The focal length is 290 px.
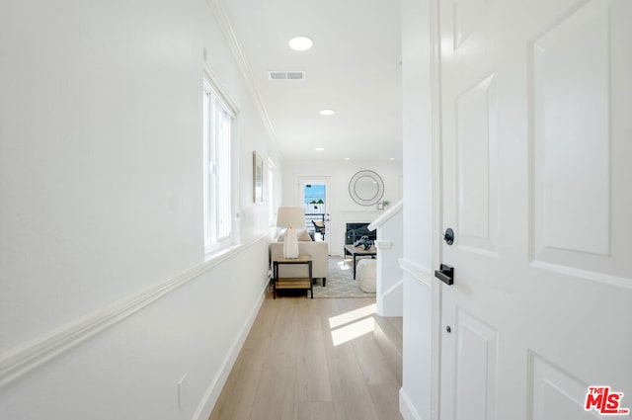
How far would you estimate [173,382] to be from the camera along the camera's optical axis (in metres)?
1.28

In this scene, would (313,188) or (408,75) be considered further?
(313,188)

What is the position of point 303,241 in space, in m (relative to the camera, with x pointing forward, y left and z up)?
(4.96, 0.21, -0.54)

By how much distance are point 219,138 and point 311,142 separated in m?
3.60

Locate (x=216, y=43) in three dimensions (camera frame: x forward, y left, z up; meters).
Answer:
(1.96, 0.67, 1.11)

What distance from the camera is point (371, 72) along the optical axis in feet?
9.27

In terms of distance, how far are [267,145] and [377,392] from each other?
149 inches

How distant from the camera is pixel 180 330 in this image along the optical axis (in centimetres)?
136

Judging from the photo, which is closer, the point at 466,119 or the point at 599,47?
the point at 599,47

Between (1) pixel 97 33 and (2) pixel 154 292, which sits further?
(2) pixel 154 292

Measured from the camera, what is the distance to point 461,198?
3.62 feet

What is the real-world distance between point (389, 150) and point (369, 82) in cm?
367

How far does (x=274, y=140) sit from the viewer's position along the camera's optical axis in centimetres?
543

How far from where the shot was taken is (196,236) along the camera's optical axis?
1595mm

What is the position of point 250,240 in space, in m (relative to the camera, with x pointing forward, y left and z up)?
(3.13, 0.70, -0.33)

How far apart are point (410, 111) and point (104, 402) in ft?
5.72

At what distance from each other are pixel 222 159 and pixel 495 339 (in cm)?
219

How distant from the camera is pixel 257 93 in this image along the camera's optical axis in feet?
10.8

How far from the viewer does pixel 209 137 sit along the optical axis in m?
2.13

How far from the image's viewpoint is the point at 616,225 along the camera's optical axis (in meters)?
0.57

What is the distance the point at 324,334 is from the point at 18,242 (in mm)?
2608

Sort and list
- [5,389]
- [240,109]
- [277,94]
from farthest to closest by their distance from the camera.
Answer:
[277,94], [240,109], [5,389]

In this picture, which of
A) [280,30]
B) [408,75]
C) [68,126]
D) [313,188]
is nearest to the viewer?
[68,126]
